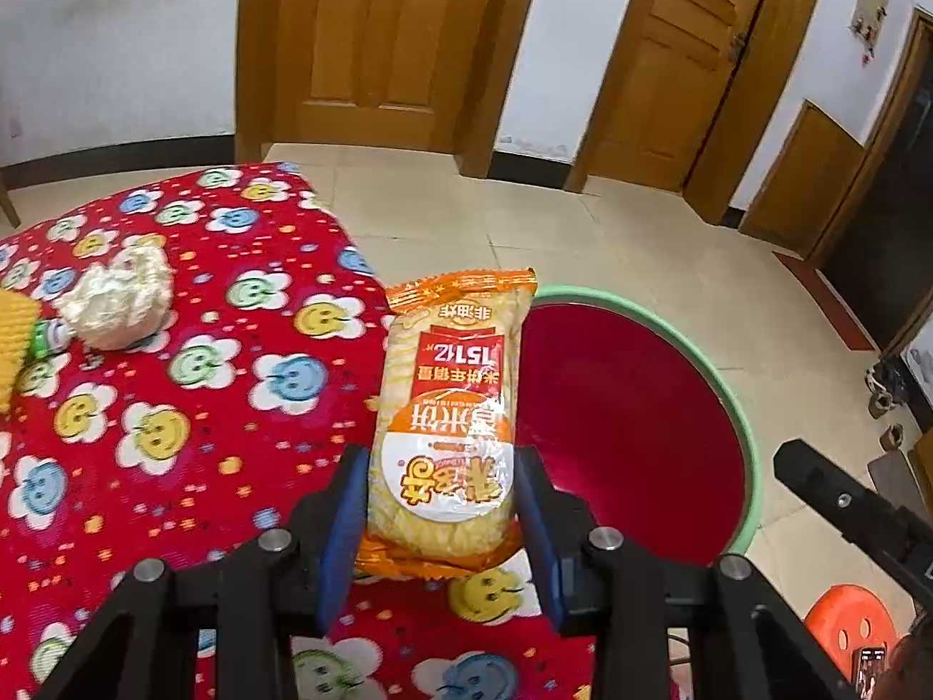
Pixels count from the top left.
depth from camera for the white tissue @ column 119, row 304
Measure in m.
around 0.167 m
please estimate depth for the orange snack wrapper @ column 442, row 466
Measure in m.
around 0.107 m
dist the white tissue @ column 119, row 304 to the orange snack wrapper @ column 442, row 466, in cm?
around 17.3 cm
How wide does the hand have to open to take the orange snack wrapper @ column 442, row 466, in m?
around 0.037 m
